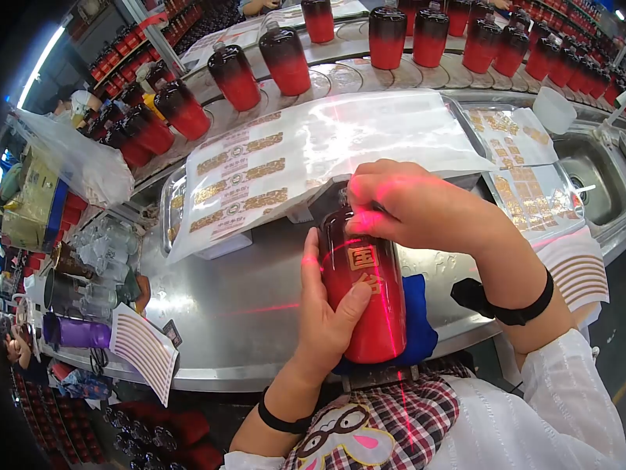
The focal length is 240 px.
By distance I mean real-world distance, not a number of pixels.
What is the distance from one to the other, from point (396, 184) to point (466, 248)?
0.073m

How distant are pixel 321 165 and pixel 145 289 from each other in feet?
1.524

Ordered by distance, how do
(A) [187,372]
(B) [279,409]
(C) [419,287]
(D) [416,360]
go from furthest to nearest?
(A) [187,372], (C) [419,287], (D) [416,360], (B) [279,409]

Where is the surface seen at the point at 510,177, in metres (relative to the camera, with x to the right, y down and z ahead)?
(0.382, -0.123, 0.347)

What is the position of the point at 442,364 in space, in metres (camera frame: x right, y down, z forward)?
(0.231, 0.237, 0.346)

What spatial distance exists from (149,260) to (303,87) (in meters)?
0.533

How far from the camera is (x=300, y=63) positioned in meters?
0.423

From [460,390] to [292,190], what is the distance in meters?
0.342

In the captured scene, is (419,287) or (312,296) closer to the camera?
(312,296)

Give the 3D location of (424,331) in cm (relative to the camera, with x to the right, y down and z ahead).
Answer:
(14.2, 12.4, 27.0)

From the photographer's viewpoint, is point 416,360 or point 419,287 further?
point 419,287

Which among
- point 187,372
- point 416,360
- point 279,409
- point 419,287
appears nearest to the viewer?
point 279,409

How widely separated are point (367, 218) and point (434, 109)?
0.335 meters

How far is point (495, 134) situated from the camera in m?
0.385

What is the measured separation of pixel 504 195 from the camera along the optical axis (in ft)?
1.102

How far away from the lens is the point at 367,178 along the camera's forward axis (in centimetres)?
18.8

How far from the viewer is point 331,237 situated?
25.5 cm

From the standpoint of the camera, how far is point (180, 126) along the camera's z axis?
1.561 feet

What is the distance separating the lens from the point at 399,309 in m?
0.239

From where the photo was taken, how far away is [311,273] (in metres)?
0.244

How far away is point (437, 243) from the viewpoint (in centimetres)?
16.3

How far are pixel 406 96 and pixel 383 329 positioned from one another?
16.46 inches
